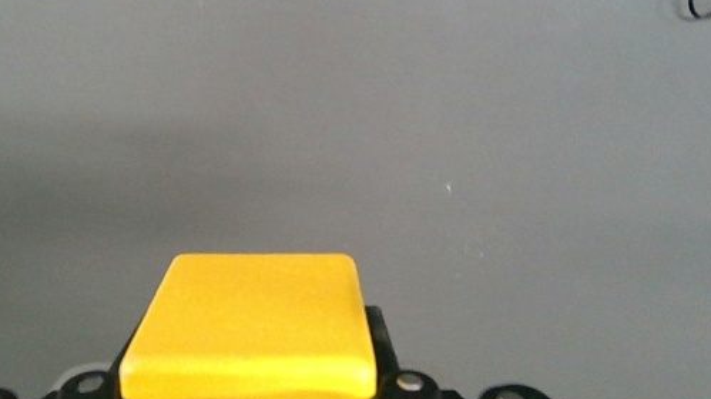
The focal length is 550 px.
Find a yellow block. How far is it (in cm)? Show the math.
Pixel: (248, 369)
Edge pixels: (120, 371), (375, 371)
Apparent size = 375 - 120 = 255 px
True size: about 5.0 cm
Distance = focal length * true size / apparent size = 550 * 5.0 / 255 = 10.8 cm
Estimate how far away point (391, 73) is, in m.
0.54
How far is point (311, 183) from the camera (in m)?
0.58
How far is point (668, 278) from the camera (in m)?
0.58
